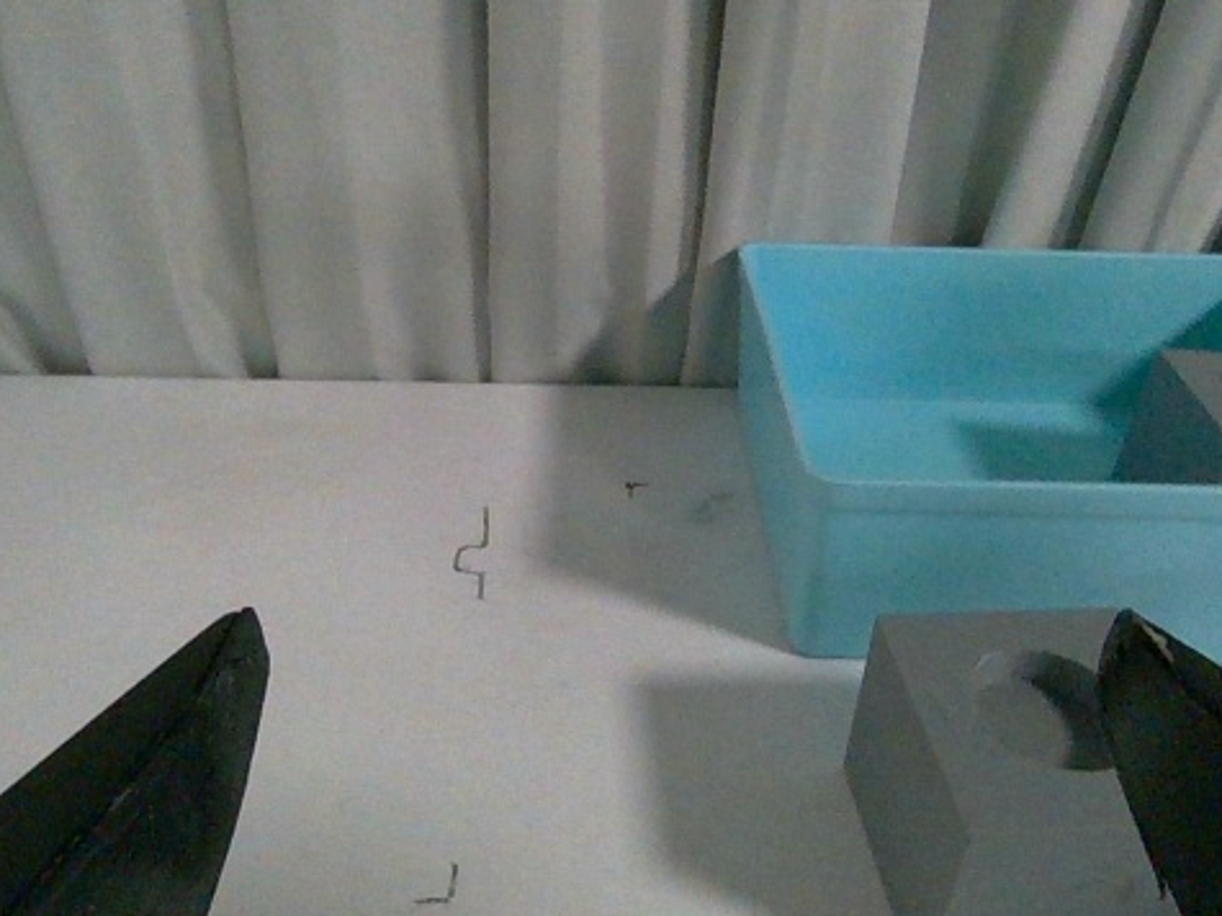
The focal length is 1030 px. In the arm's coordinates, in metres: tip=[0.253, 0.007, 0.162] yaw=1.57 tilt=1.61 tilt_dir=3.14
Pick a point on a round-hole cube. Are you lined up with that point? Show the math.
Round-hole cube: pixel (981, 829)
Going straight down, the gripper lands: below the picture
Gap right in the picture ≈ 0.116 m
Gap up in the picture ≈ 0.121 m
Picture right, in the arm's axes = (cos(yaw), sin(yaw)) = (cos(1.57), sin(1.57)) = (0.001, 1.000)
Picture up, in the arm's axes = (-sin(yaw), cos(yaw)) = (-1.000, 0.001)
Move = gap right × picture right + gap up × picture up = 0.116 × (0.001, 1.000) + 0.121 × (-1.000, 0.001) = (-0.121, 0.116) m
Goal = tip + move = (0.253, 0.007) + (-0.121, 0.116) = (0.132, 0.123) m
Length of the move = √((-0.121)² + 0.116²) = 0.168 m
Lined up (within 0.02 m)? 0.168 ≥ 0.02, so no
